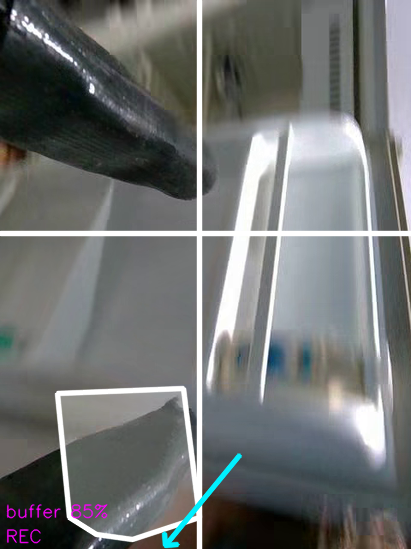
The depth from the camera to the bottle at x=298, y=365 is 30.3 cm.
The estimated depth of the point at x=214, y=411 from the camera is 29.7 cm.
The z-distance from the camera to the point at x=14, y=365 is 36.9 cm.
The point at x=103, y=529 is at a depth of 6.0 cm.
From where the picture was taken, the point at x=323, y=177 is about 46.0 cm away.
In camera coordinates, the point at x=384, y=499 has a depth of 27.6 cm.
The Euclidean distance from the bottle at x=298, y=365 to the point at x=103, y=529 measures 26.5 cm.
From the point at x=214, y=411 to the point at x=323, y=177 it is 33.4 cm.
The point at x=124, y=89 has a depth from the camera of 6.0 cm.
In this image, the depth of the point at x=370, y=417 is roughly 27.1 cm.
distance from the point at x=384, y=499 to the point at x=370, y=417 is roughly 7.1 cm
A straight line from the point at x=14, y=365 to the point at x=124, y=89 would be 38.8 cm long.
